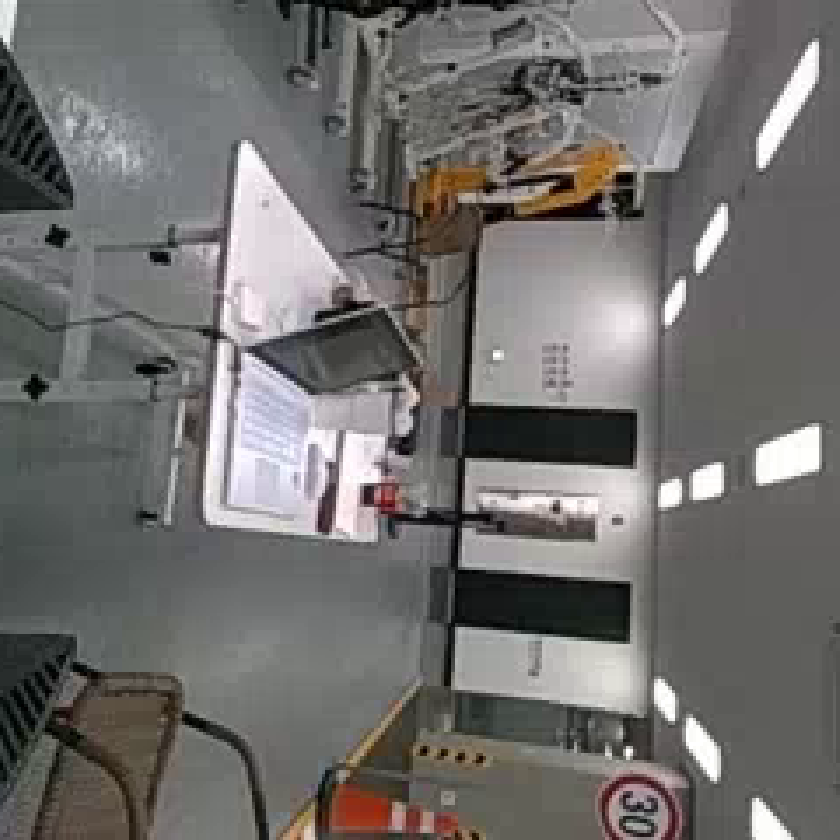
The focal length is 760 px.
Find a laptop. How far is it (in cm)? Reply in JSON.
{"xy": [351, 351], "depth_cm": 127.9}
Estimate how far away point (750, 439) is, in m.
5.73
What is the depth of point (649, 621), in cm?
905.8
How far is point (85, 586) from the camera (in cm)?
202.6
